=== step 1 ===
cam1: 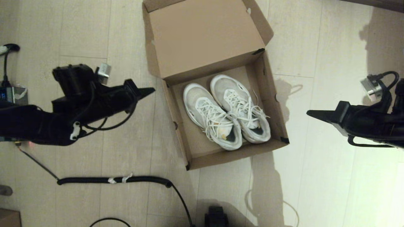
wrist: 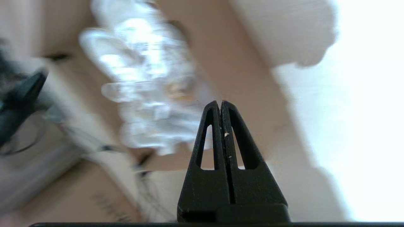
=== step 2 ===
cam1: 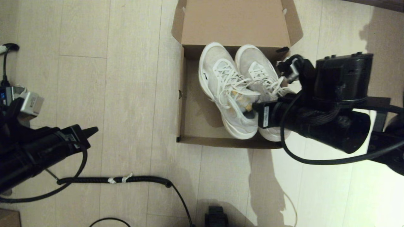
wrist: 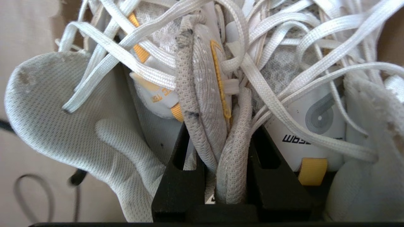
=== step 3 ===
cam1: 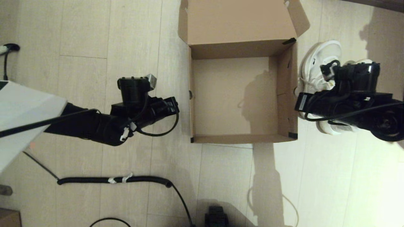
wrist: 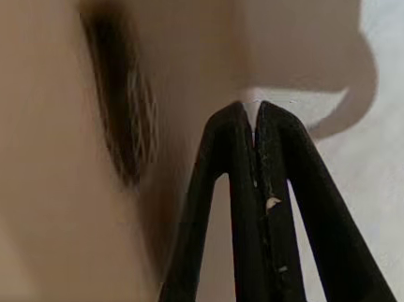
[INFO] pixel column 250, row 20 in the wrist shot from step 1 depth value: 24.0 centimeters
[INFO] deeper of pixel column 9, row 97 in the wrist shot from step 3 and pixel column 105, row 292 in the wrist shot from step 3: Pixel column 105, row 292 in the wrist shot from step 3
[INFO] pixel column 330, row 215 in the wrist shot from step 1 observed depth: 39.1 centimeters
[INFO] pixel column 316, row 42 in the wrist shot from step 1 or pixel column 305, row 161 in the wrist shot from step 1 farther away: Pixel column 305, row 161 in the wrist shot from step 1
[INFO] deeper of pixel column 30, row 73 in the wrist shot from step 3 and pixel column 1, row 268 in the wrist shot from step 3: Pixel column 1, row 268 in the wrist shot from step 3
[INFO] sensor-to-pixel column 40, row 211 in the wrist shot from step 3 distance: 24.6 centimeters
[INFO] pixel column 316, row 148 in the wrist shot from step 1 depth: 31.4 centimeters
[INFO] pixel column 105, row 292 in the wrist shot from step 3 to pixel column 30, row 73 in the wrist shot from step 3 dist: 10.2 centimeters
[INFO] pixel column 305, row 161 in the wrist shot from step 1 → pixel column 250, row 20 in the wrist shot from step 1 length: 24.4 centimeters
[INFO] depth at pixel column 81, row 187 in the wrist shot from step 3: 23.7 centimeters
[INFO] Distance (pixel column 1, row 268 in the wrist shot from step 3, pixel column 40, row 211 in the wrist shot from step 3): 4.0 centimeters
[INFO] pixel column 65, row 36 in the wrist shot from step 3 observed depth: 20.3 centimeters
